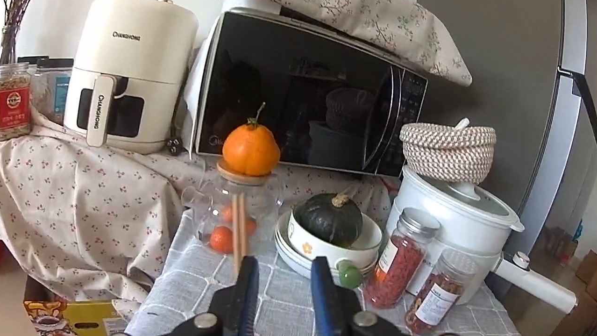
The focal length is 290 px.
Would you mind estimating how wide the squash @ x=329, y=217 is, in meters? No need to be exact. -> About 0.10 meters.
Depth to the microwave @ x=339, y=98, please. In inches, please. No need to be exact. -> About 20 inches from the camera.
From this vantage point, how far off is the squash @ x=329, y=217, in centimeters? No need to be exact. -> The camera is 41 centimeters from the squash @ x=329, y=217.
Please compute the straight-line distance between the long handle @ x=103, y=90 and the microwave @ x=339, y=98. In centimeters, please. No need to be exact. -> They're about 41 centimeters apart.
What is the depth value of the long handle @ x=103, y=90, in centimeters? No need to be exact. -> It's 36 centimeters away.
